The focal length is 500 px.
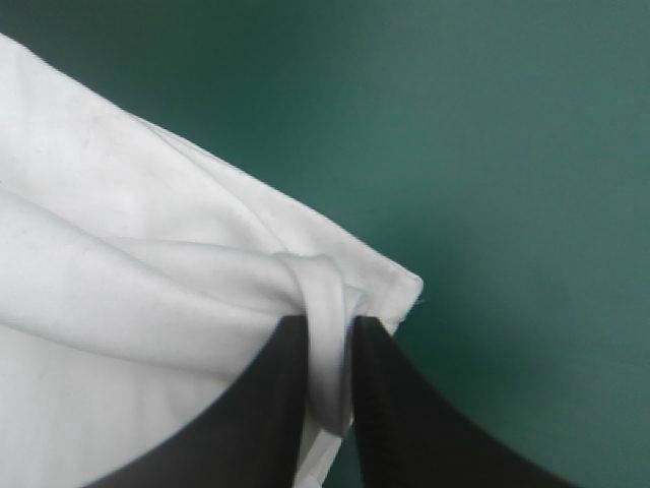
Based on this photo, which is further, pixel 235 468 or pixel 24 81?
pixel 24 81

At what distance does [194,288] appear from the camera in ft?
0.511

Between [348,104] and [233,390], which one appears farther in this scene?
[348,104]

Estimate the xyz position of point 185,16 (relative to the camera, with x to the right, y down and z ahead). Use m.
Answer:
(-0.054, -0.079, 0.197)

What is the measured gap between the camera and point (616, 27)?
170mm

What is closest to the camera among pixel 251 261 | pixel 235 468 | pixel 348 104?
pixel 235 468

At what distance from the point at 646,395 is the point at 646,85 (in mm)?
100

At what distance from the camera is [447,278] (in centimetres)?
17.2

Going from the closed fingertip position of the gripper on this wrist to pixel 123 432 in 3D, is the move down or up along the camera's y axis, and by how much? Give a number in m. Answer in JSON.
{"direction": "down", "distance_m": 0.039}

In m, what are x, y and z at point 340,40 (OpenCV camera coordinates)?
(0.006, -0.066, 0.185)

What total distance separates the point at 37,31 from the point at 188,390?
0.519ft

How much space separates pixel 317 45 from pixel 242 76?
1.20 inches

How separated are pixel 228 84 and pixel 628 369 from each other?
16.8cm

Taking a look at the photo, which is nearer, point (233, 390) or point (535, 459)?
point (233, 390)

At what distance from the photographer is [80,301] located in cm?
15.8

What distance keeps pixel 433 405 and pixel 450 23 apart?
142 millimetres

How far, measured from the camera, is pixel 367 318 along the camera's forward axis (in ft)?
0.382

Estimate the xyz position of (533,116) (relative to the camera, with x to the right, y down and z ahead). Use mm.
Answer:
(71, -35, 172)

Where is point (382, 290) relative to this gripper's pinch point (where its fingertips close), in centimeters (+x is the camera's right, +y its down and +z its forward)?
(1.8, -0.9, 4.7)

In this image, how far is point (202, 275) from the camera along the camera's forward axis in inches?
6.12

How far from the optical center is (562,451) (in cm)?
16.2

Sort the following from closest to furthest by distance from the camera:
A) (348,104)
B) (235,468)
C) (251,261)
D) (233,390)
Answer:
(235,468), (233,390), (251,261), (348,104)

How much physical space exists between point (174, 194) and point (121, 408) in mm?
73

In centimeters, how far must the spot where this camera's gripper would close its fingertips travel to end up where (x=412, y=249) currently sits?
6.4

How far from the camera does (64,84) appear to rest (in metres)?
0.185

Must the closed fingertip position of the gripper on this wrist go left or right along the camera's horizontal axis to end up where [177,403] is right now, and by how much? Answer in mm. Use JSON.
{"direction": "left", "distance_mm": 49}

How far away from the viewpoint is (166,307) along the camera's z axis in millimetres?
153
